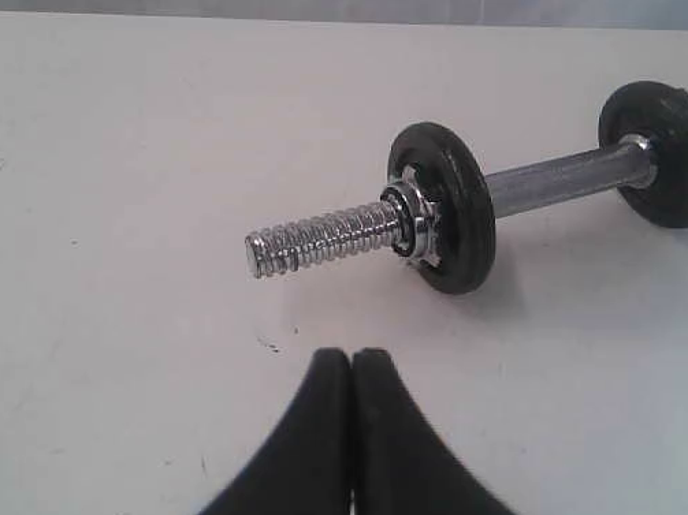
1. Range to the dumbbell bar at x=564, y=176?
About 14.4 inches from the camera.
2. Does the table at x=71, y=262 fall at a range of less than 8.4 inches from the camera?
no
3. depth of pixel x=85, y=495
Somewhere near 10.4 inches.
